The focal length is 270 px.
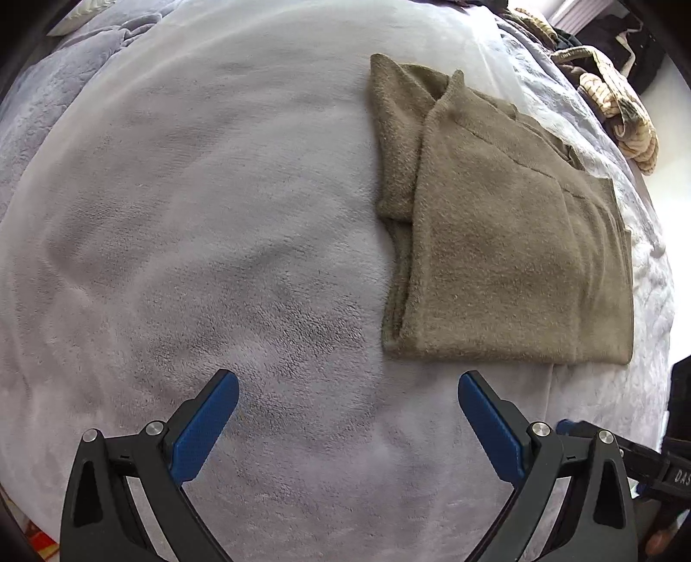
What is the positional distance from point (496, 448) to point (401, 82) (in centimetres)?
25.4

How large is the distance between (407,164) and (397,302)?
0.308 feet

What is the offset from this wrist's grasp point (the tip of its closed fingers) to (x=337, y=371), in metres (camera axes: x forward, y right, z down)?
(0.006, -0.005, 0.006)

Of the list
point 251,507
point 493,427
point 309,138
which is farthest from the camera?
point 309,138

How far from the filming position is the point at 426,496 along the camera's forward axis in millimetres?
130

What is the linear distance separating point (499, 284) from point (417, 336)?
7.8 centimetres

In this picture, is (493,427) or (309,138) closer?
(493,427)

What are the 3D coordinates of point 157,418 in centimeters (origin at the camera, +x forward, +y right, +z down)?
(10.9, -10.6, 7.0)

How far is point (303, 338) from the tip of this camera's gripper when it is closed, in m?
0.025

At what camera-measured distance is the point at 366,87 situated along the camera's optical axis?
172 mm

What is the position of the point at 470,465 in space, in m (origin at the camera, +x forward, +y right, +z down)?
(0.143, 0.087, 0.120)

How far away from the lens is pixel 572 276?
0.192 metres

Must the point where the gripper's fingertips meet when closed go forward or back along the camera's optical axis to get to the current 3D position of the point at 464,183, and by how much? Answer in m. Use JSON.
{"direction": "forward", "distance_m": 0.046}

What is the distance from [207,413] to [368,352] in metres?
0.088

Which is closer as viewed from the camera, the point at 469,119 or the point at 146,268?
the point at 146,268

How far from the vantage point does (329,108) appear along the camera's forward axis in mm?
161

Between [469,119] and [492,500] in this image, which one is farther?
[469,119]

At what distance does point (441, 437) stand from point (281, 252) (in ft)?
0.478

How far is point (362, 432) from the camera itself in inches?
5.21

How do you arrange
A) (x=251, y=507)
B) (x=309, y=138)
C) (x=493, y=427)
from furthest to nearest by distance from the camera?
1. (x=309, y=138)
2. (x=251, y=507)
3. (x=493, y=427)

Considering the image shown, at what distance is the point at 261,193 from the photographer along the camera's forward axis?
14.1cm

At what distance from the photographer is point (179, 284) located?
124 millimetres

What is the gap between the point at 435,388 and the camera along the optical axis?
14.6 cm

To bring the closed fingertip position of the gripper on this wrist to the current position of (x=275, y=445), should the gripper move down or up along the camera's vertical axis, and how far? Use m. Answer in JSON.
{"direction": "down", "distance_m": 0.045}

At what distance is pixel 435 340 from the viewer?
0.149 m

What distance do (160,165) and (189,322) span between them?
0.344 feet

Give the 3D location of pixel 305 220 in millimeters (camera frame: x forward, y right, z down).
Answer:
(145, -23, -41)
